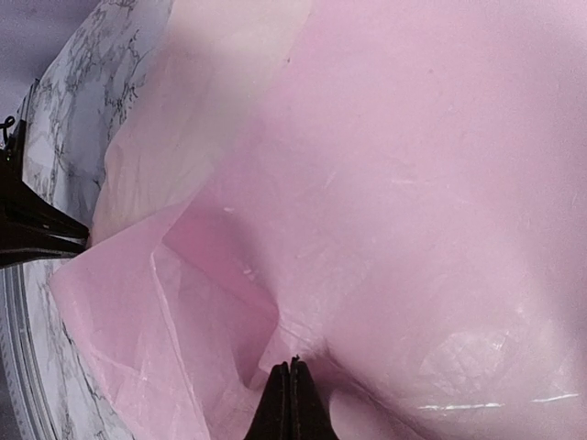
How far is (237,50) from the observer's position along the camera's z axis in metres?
0.149

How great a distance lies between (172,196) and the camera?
13.9 centimetres

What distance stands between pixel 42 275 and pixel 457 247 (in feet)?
0.897

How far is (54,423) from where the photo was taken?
161mm

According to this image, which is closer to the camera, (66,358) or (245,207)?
(245,207)

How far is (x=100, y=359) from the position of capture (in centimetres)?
11.7

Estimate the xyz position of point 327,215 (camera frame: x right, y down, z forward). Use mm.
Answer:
(14, 0, 105)

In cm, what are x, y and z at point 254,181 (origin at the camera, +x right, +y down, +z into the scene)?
(-1.2, -1.4, 12.2)

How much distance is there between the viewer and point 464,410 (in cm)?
7.0

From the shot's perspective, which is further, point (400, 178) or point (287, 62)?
point (287, 62)

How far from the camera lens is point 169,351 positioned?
11.3 cm

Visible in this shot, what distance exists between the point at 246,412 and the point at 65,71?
0.418 metres

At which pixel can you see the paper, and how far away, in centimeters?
[412, 184], 9.4 centimeters

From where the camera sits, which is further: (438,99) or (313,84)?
(313,84)

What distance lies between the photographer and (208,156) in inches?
5.38

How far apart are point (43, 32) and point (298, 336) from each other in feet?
1.941

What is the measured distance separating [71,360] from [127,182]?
0.407 feet

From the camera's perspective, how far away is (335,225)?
0.338 ft
